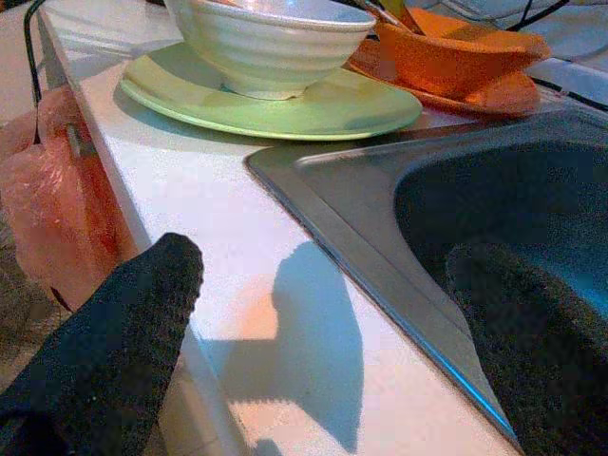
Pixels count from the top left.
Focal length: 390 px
how far away is the point at x=511, y=378 from the camera in this shot
=> Approximately 77mm.
Out of the point at x=68, y=141 and the point at x=347, y=174, which one is the farther away?
=> The point at x=68, y=141 is deeper.
Along the viewing direction, how far away is the point at x=169, y=294?
=> I'd estimate 79mm.
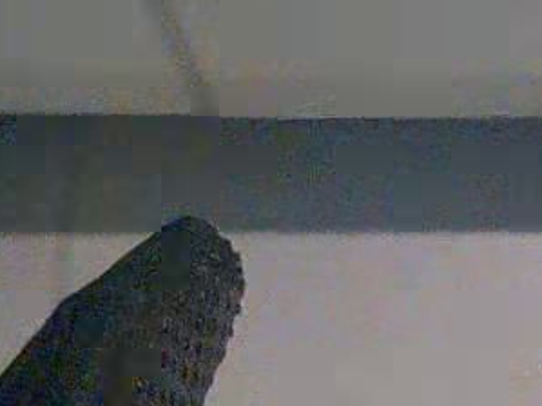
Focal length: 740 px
how far away is the point at x=468, y=299 from the camera in this shot
=> Approximately 680mm.
Out of the point at x=526, y=325 and the point at x=106, y=376, which one is the farther away?
=> The point at x=526, y=325 is deeper.
Along the viewing direction, how far away is the point at x=495, y=367?
=> I'd estimate 658mm.
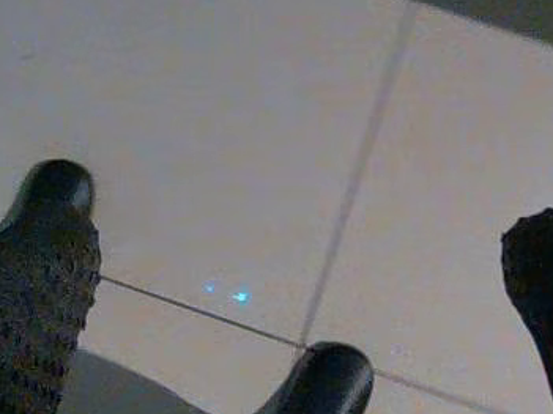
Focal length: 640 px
how far away is the point at x=333, y=114 from the camera in this shot
=> Approximately 630mm.
Along the viewing direction, how far away is the point at x=330, y=400?
=> I'd estimate 604mm.
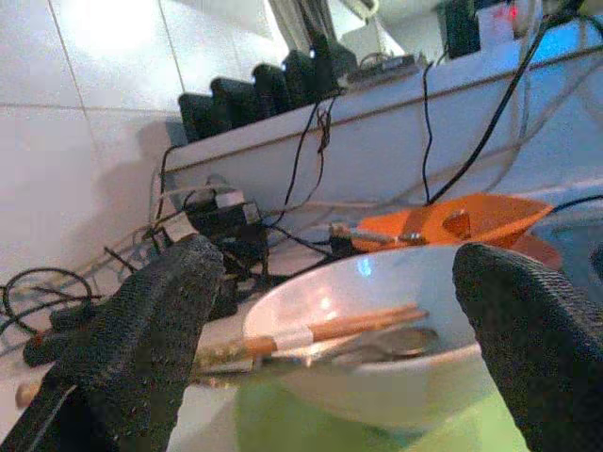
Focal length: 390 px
how far away is the point at x=430, y=157 from the camera in this shot
=> Approximately 544mm.
Along the viewing direction, how far away is the point at x=551, y=347?
=> I'd estimate 63mm.
